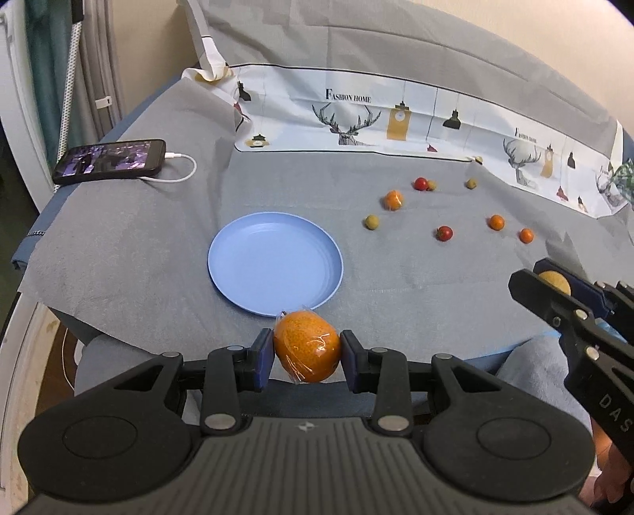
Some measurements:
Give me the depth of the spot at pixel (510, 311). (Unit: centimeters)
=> The depth is 46 cm.
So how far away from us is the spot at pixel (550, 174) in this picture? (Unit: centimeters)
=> Close to 80 cm.
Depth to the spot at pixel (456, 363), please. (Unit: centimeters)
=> 9 cm.
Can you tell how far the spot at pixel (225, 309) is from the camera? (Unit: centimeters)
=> Close to 39 cm.
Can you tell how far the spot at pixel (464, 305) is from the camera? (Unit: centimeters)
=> It's 46 cm away.
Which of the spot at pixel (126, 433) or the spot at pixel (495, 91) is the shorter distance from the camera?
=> the spot at pixel (126, 433)
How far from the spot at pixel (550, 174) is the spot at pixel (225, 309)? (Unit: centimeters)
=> Estimated: 117 cm.
